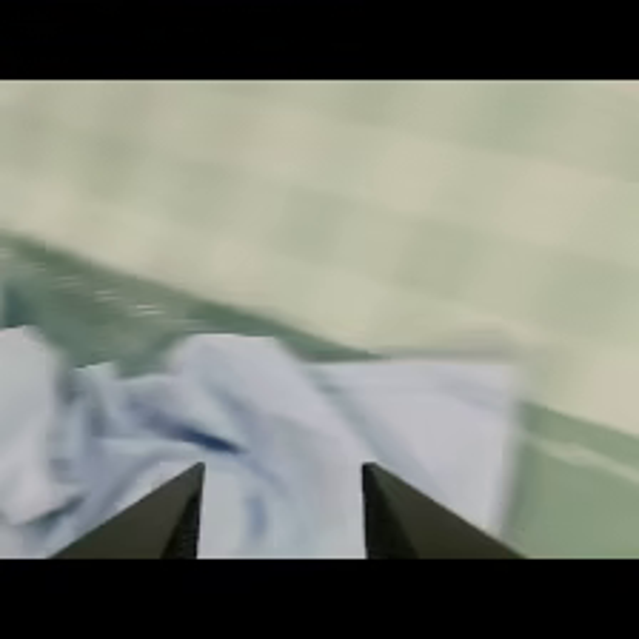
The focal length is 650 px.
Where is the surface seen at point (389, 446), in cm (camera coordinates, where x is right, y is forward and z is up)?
(6.5, 37.9, -5.3)

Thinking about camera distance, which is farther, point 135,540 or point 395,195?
point 395,195

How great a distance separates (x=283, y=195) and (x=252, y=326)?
0.268 feet

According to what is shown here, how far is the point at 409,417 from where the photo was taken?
1.223 feet

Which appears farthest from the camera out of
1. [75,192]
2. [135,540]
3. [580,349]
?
[75,192]

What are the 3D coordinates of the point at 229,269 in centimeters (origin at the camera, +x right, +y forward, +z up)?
(-3.0, 41.1, 5.4)

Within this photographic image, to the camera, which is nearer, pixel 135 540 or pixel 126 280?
pixel 135 540

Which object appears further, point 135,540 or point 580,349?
point 580,349

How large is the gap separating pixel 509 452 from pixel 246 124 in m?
0.244

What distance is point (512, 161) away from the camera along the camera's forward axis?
0.335m

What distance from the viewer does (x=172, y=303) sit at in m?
0.431

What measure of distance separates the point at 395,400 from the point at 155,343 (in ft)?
0.545

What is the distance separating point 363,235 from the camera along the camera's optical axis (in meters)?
0.372

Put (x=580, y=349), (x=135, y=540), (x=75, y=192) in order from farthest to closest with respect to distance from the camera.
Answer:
(x=75, y=192), (x=580, y=349), (x=135, y=540)

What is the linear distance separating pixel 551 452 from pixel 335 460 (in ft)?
0.395

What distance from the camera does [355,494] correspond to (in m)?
0.387

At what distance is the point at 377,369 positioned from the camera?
0.378 m

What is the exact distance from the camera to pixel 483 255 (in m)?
0.347

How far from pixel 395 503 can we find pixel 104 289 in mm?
336

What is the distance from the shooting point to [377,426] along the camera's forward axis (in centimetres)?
38.1

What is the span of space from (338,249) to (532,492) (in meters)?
0.171

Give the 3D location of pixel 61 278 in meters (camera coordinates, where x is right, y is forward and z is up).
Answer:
(-0.154, 0.465, 0.055)

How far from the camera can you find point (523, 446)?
0.348 meters
